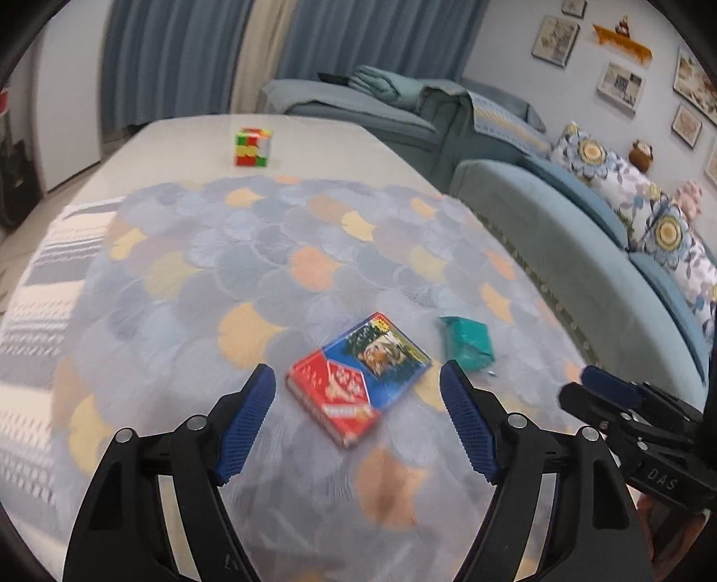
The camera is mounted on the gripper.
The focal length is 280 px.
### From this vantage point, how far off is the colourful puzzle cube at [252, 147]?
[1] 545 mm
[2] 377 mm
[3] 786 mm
2

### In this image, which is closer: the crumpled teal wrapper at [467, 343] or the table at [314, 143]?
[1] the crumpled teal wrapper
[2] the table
1

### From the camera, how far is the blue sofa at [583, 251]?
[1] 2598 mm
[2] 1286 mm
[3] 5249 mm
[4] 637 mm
4

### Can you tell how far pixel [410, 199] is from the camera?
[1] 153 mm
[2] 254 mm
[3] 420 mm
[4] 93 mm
3

